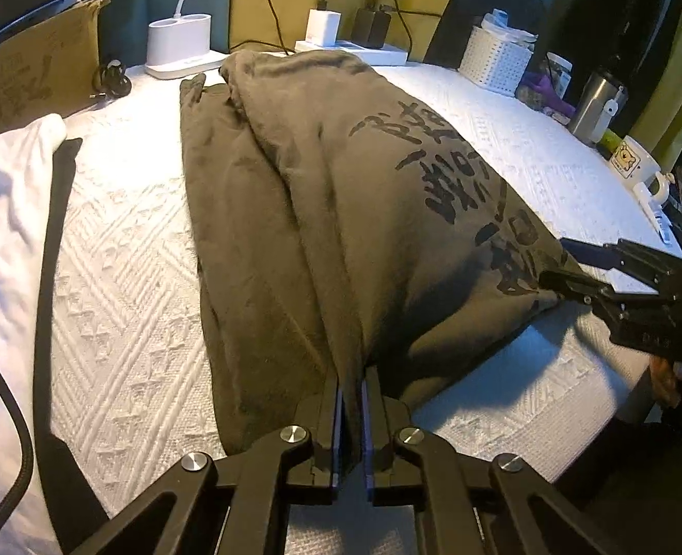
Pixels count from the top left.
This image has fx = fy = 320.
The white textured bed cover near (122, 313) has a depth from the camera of 13 cm.
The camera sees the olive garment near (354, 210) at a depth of 15 cm.
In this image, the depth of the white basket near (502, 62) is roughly 43 cm.
